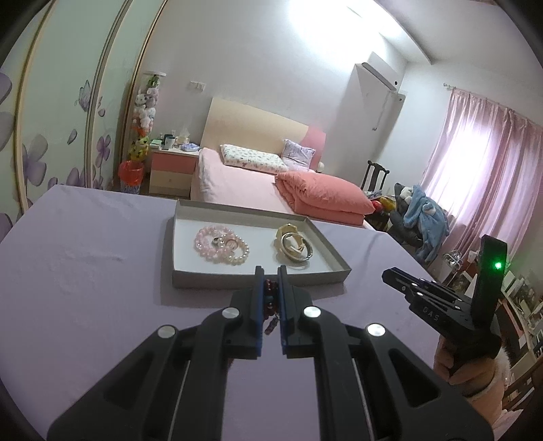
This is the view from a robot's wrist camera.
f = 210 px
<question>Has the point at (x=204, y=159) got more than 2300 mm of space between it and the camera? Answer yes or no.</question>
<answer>No</answer>
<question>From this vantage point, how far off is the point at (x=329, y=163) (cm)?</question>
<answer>Roughly 273.9 cm</answer>
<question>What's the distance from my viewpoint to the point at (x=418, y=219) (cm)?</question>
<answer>Roughly 173.1 cm</answer>
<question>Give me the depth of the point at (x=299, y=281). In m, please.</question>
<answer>Roughly 0.333 m</answer>
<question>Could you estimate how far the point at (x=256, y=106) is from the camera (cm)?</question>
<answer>Roughly 201.7 cm</answer>
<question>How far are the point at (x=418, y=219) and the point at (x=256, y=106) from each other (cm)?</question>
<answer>Roughly 207.4 cm</answer>
